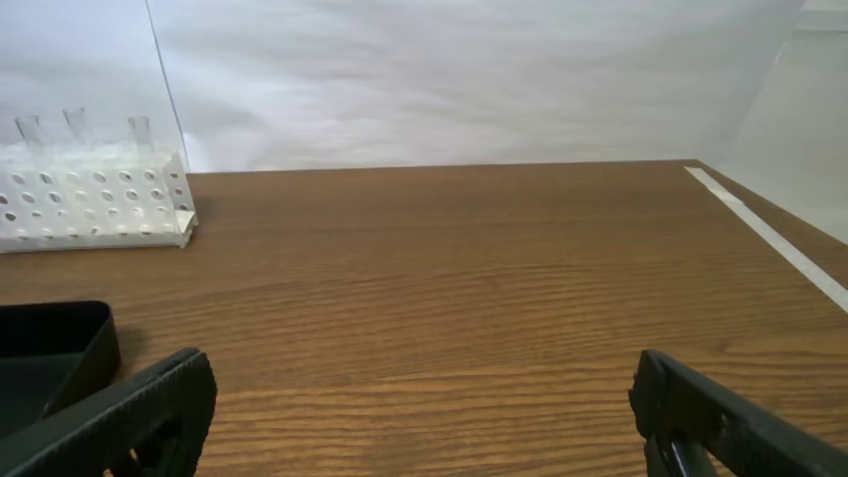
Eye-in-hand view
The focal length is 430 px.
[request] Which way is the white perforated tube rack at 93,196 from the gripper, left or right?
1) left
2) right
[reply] 1
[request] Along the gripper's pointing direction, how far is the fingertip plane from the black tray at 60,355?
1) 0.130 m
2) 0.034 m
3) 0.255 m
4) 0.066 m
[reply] 1
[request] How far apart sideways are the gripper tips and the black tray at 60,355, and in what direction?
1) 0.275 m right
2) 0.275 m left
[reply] 2
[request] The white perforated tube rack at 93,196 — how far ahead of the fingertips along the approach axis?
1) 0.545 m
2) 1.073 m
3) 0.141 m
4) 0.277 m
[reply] 4
